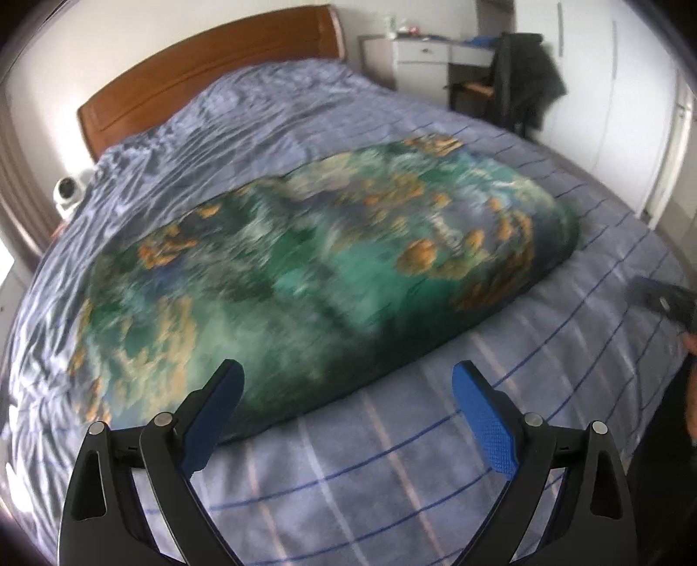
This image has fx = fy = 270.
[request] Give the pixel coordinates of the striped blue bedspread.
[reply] (436, 457)
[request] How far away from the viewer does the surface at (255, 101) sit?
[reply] The photo places the surface at (255, 101) at a depth of 971 mm.
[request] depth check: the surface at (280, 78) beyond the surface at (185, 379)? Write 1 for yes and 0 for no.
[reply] 1
